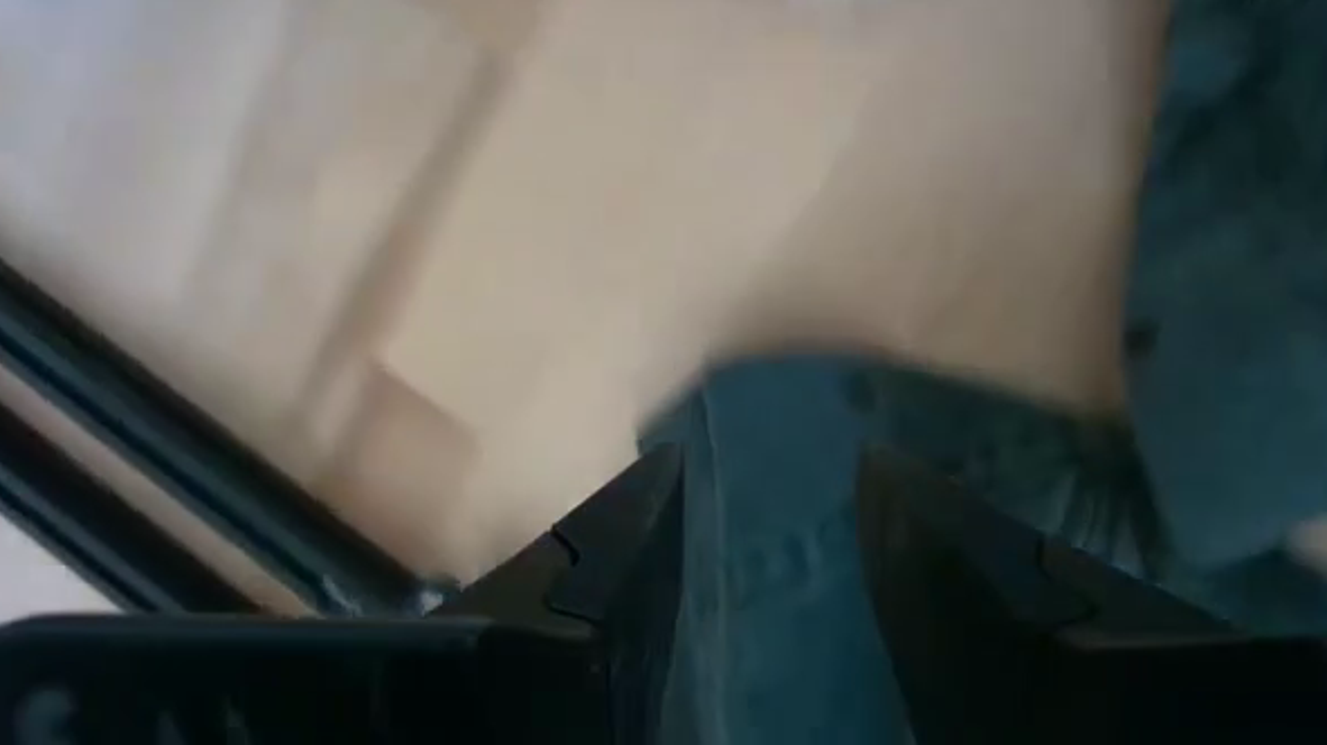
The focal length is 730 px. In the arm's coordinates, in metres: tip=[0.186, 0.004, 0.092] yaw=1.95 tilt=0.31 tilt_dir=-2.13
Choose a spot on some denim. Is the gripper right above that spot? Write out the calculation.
Denim: at (778, 523)
Going straight down, the gripper lands at: (786, 381)
Offset right in the image ≈ -0.002 m
Offset up in the image ≈ -0.039 m
Image right, in the arm's axes = (cos(yaw), sin(yaw)) = (cos(1.95), sin(1.95)) = (-0.370, 0.929)
Image up, in the arm's axes = (-sin(yaw), cos(yaw)) = (-0.929, -0.370)
Move = offset right × image right + offset up × image up = -0.002 × (-0.370, 0.929) + (-0.039) × (-0.929, -0.370) = (0.037, 0.013) m
Target = tip + move = (0.186, 0.004) + (0.037, 0.013) = (0.223, 0.017) m
Length of the move = √(0.037² + 0.013²) = 0.039 m
Lined up (within 0.02 m)? 0.039 ≥ 0.02, so no
